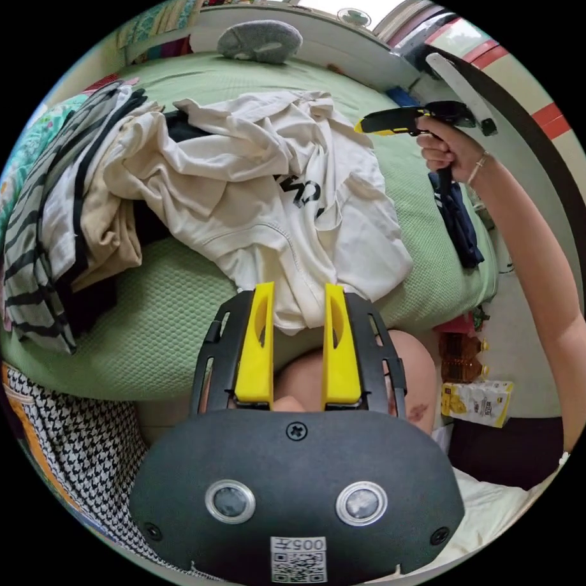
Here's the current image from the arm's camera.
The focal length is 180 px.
Q: Is the distance from the camera to point 162,345 greater than the distance to point 371,234?
A: Nope
Q: How much distance separates the camera from point 368,149, in centimetres? Tell me briefly.
A: Relative to the camera, point 368,149 sits at a depth of 35.4 centimeters.
Q: Is it point 238,176 or point 254,439 that's farther from the camera? Tell me briefly.
A: Comparing point 238,176 with point 254,439, the object at greater depth is point 238,176.
Q: Is it the case that point 378,425 lies farther from the camera than point 205,243?
A: Nope
Q: Kindly provide the distance between point 162,345 and point 205,243. Measure in centimetres. Tell me briefly.
A: The actual distance between point 162,345 and point 205,243 is close to 13.7 centimeters.
